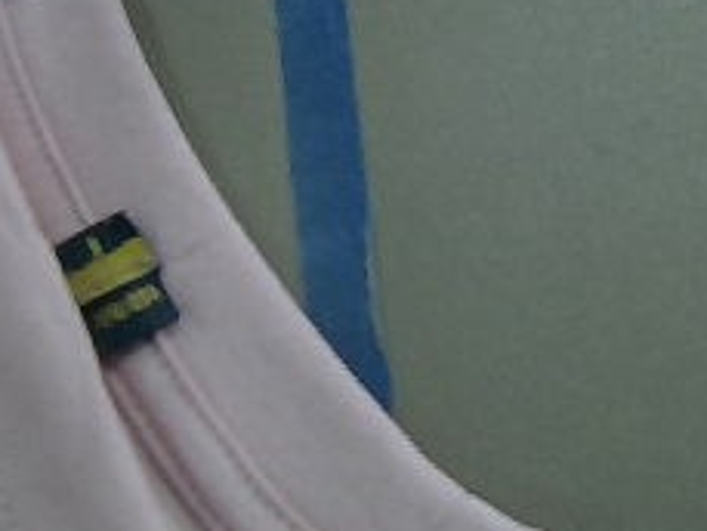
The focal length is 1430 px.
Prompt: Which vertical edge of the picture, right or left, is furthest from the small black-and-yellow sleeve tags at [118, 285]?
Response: right

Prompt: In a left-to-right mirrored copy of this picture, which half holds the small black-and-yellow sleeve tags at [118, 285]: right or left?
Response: right

